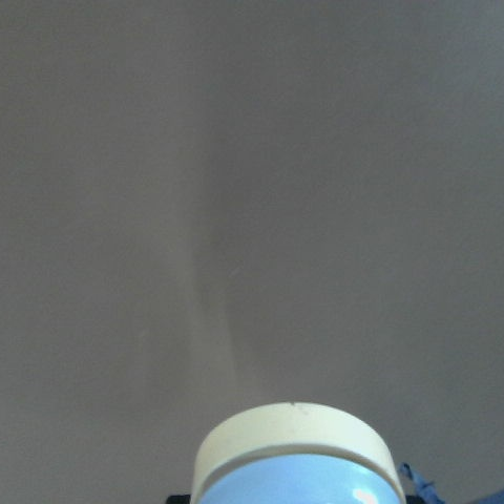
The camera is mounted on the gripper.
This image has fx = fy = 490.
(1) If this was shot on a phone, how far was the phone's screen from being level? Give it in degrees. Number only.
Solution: 22
